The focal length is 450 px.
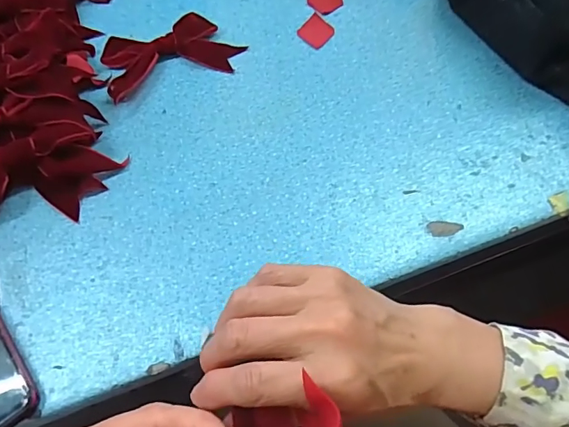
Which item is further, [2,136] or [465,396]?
[2,136]

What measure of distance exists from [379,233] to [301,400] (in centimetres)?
18.4

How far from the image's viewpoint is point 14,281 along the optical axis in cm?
34.5

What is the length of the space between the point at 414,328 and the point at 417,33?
0.34 meters

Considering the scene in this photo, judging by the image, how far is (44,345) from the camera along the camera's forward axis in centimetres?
32.0

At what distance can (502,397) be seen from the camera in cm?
23.7

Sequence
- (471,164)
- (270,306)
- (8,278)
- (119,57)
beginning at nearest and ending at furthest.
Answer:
1. (270,306)
2. (8,278)
3. (471,164)
4. (119,57)

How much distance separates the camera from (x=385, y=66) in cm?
44.6

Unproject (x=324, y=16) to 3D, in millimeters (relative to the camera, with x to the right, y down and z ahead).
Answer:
(42, -211, 484)

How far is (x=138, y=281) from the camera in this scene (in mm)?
342

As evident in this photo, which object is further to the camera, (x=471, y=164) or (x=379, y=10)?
(x=379, y=10)

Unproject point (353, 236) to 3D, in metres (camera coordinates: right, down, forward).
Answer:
(0.054, 0.018, 0.354)

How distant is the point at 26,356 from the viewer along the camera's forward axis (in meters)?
0.32

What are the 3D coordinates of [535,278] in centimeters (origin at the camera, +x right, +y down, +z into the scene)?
(55.9, 14.5, 100.9)

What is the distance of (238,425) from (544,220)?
28.7 cm

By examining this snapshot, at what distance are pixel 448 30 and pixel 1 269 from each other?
0.47 m

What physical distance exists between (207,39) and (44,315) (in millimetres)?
306

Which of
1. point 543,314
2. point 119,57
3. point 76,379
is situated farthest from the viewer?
point 543,314

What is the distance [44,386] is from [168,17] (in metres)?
0.39

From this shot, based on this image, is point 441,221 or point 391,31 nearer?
point 441,221

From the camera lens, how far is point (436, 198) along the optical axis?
367 mm

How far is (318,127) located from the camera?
0.41m

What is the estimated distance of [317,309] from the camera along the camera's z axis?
8.42 inches
